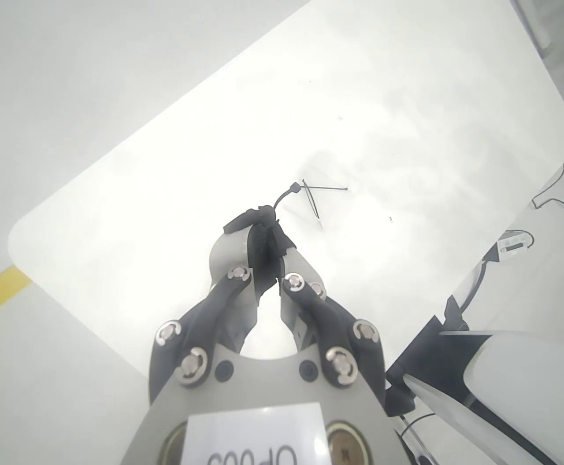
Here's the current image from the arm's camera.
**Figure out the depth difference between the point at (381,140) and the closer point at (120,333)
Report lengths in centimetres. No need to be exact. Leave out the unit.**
7

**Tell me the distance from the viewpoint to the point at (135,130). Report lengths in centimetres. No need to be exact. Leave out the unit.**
30

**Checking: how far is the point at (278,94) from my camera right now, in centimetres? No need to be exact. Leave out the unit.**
33

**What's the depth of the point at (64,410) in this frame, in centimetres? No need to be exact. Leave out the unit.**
28

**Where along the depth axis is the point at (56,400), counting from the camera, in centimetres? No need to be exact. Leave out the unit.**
28

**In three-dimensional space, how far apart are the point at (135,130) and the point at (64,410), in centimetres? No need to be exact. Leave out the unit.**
42

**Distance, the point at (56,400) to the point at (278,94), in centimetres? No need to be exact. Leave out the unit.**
57

